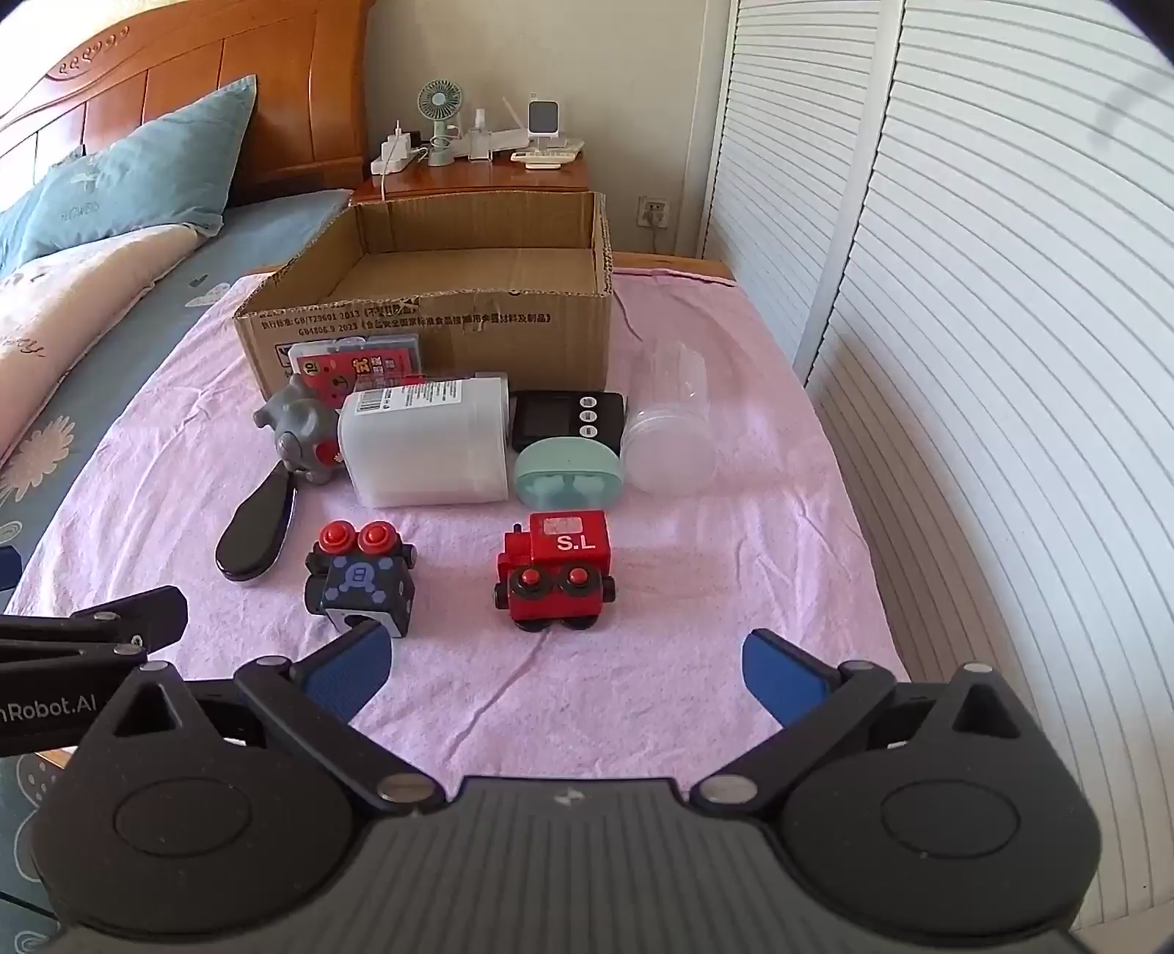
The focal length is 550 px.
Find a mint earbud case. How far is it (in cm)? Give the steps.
Position in the image: (569, 474)
Edges: (514, 476), (622, 470)
Size in pixels = √((622 - 514)² + (476 - 470)²) = 108 px
Physical size ≈ 5.8 cm
Distance from the camera = focal length · physical size / size in pixels = 550 · 5.8 / 108 = 29.5 cm
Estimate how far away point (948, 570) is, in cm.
42.3
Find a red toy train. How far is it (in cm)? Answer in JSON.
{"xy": [558, 569], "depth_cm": 24.1}
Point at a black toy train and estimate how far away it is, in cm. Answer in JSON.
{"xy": [360, 577], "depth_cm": 23.2}
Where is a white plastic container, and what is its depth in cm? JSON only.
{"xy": [430, 448], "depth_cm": 26.2}
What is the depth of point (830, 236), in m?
0.67
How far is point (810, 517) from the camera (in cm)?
29.0
